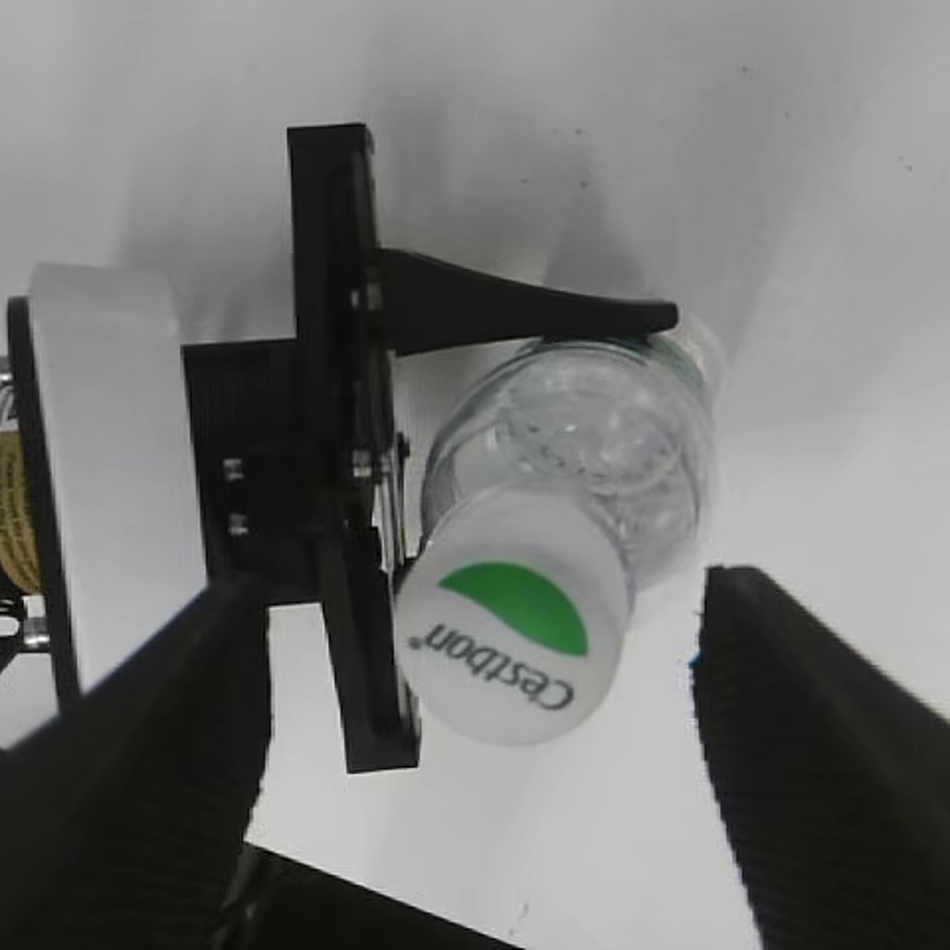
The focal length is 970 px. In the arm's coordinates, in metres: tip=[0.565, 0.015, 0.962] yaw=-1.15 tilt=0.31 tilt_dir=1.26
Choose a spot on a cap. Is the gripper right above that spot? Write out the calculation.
Cap: pixel (511, 646)
Spot straight below the gripper: (500, 615)
Error right in the picture: about 0.002 m
Error up in the picture: about -0.004 m
Picture right, in the arm's axes = (cos(yaw), sin(yaw)) = (cos(-1.15), sin(-1.15)) = (0.408, -0.913)
Picture up, in the arm's axes = (-sin(yaw), cos(yaw)) = (0.913, 0.408)
Move = error right * picture right + error up * picture up = 0.002 * (0.408, -0.913) + (-0.004) * (0.913, 0.408) = (-0.003, -0.003) m
Goal = tip + move = (0.565, 0.015) + (-0.003, -0.003) = (0.562, 0.012) m
Length of the move = sqrt((-0.003)^2 + (-0.003)^2) = 0.004 m
Lined up (within 0.02 m)? 0.004 < 0.02, so yes
